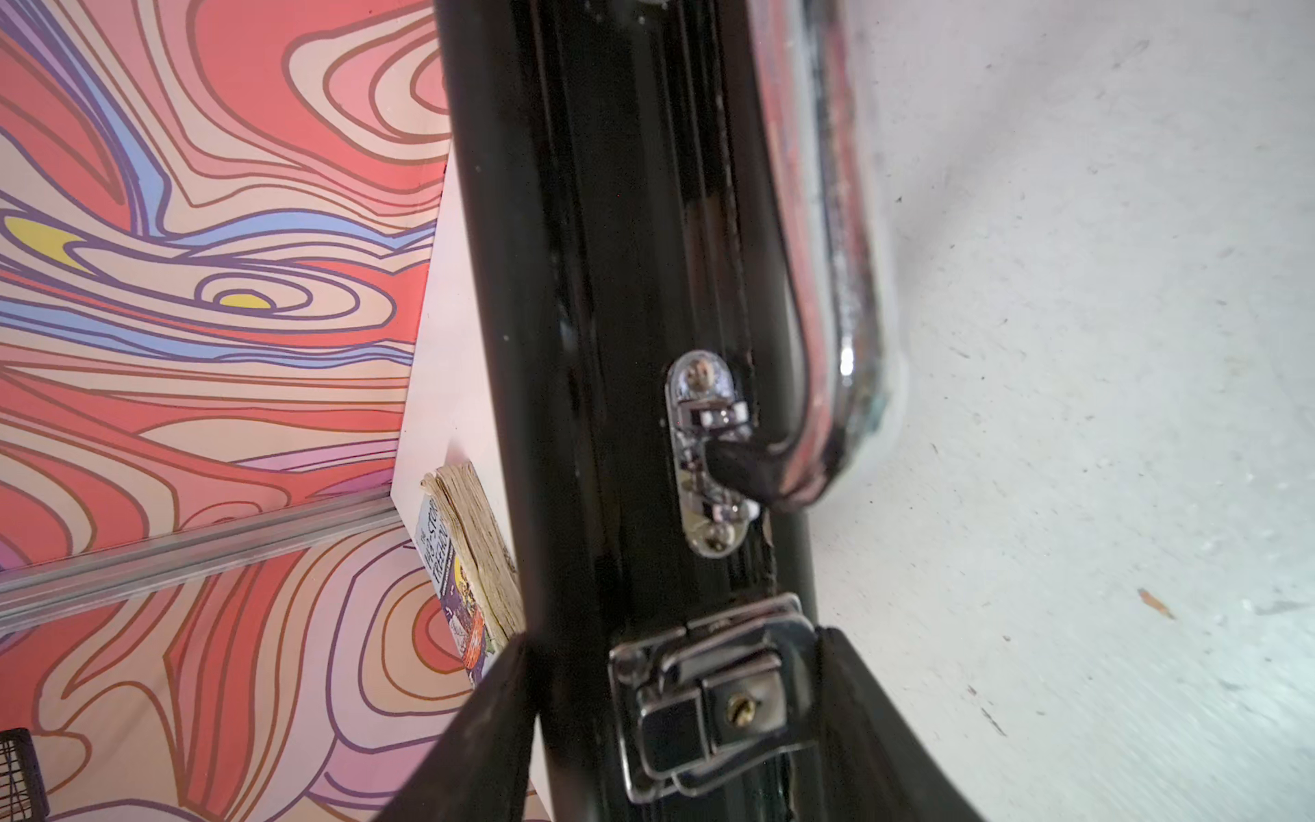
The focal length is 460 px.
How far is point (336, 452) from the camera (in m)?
0.55
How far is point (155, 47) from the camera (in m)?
0.29
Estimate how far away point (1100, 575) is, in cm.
14.8
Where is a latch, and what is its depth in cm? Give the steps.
Position in the image: (714, 686)
Endpoints: (618, 733), (816, 669)
Size in pixels = sqrt((816 - 618)^2 + (733 - 669)^2) = 208 px
Real size ≈ 3.6 cm
Depth = focal length * real size / size in pixels = 460 * 3.6 / 208 = 8.0 cm
